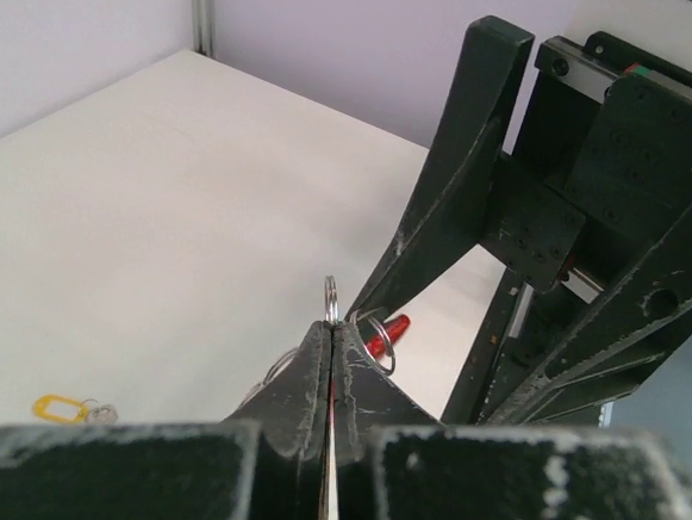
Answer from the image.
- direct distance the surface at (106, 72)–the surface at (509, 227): 0.837 meters.
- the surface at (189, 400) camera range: 0.493 meters.
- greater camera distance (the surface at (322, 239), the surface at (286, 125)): The surface at (286, 125).
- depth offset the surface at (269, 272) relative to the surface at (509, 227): 0.410 meters.
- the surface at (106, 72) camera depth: 0.843 meters.
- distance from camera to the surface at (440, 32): 0.812 meters.
